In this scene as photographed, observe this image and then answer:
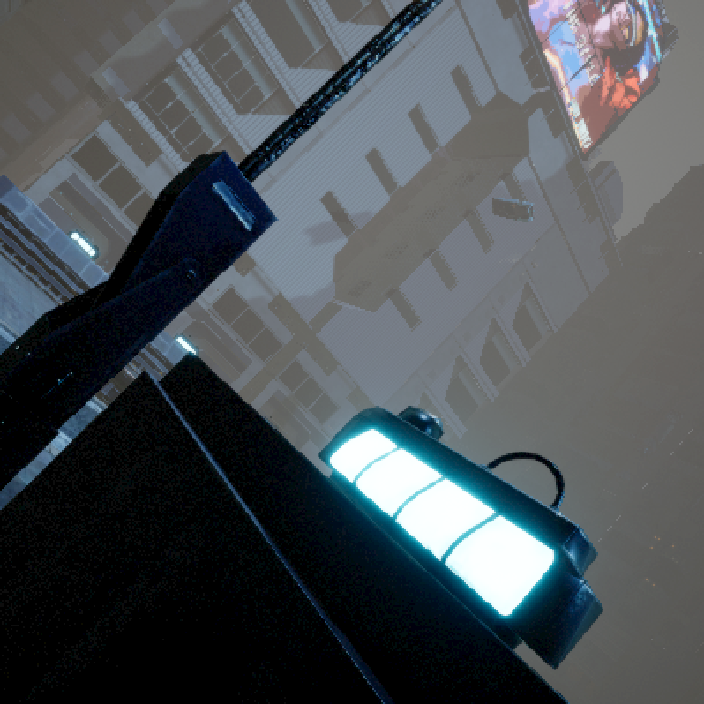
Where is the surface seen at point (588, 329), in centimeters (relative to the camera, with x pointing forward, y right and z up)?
(7691, 3042, 283)

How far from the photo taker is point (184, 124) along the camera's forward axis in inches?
1760

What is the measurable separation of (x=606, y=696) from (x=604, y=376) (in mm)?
37209

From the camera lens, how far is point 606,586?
5319 centimetres

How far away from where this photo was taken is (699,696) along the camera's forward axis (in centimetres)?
4700

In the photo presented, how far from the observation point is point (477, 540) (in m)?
1.89

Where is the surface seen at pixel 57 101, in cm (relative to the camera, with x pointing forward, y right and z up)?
(5223, -2828, 2384)

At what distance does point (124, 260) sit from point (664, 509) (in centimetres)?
6196

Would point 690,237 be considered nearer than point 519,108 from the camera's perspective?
No

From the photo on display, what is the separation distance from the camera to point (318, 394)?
5737cm

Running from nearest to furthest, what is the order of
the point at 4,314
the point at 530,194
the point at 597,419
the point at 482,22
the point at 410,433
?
the point at 410,433, the point at 4,314, the point at 482,22, the point at 530,194, the point at 597,419

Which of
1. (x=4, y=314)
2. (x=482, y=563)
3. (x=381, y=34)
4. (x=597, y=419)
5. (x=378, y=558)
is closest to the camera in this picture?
(x=482, y=563)

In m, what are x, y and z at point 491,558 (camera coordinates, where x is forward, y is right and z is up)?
(1.82, 0.43, -0.66)

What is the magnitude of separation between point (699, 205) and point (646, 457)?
37.6 meters

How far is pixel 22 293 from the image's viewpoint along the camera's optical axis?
14799 millimetres

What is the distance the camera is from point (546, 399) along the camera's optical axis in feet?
246

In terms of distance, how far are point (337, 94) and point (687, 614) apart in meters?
61.6

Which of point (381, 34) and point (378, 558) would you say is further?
point (381, 34)

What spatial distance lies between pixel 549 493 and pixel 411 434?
216 feet

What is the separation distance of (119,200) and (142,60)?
1137 cm

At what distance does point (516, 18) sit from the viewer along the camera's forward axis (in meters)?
58.0

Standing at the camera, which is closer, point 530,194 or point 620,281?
point 530,194

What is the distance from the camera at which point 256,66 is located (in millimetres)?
46579
